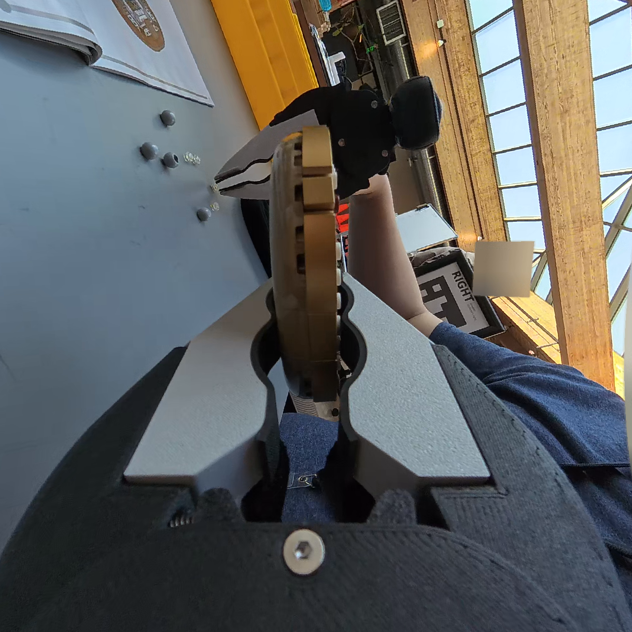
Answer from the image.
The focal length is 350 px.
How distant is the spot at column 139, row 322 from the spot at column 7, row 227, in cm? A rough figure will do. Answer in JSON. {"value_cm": 6}
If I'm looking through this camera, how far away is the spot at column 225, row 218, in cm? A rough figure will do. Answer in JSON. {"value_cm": 31}
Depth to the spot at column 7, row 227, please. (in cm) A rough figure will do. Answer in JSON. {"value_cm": 12}
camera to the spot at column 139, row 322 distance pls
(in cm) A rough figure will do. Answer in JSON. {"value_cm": 17}
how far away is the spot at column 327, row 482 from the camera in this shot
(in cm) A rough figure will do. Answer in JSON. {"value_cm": 25}
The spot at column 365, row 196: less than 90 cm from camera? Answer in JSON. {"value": true}
